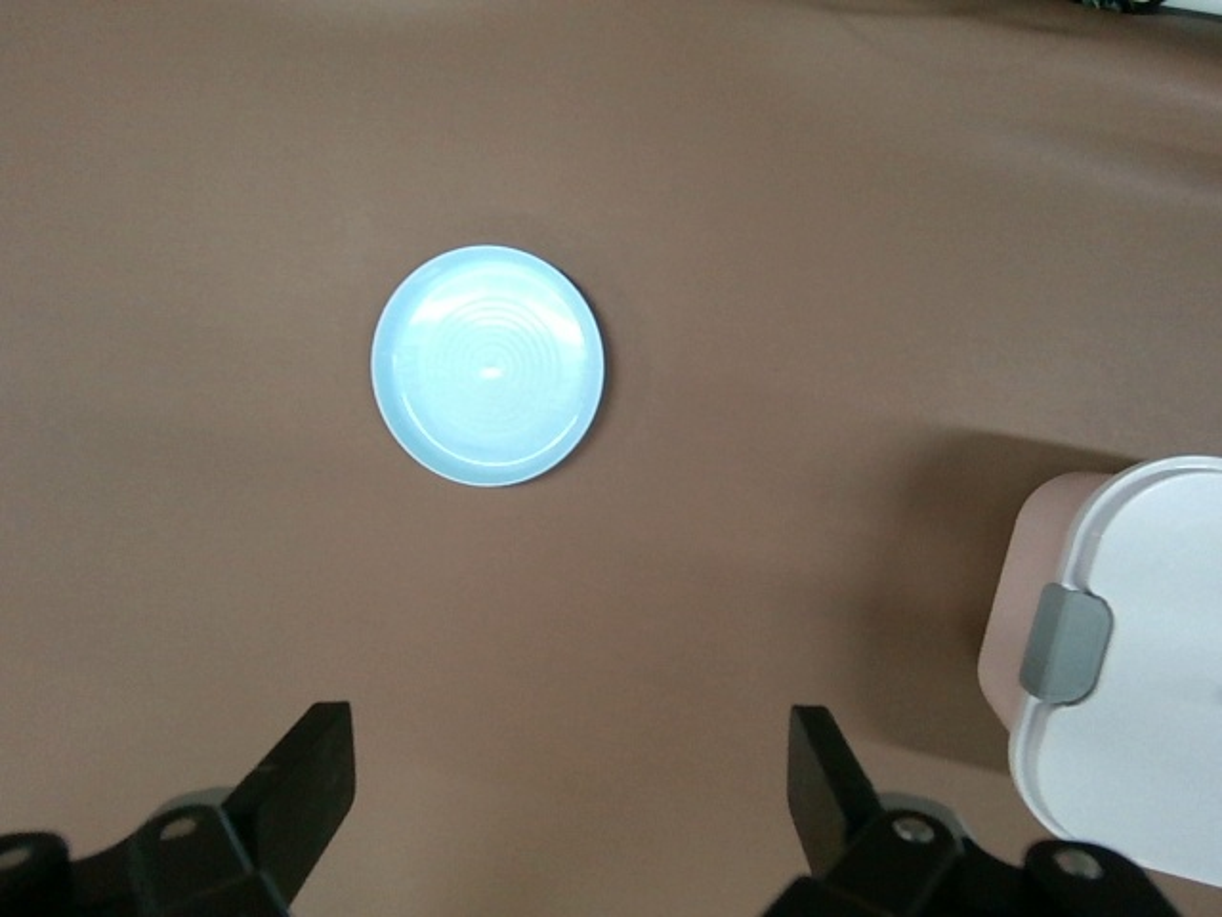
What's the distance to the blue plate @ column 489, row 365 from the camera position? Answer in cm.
approximately 58.4 centimetres
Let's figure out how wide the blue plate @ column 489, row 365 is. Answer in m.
approximately 0.187 metres
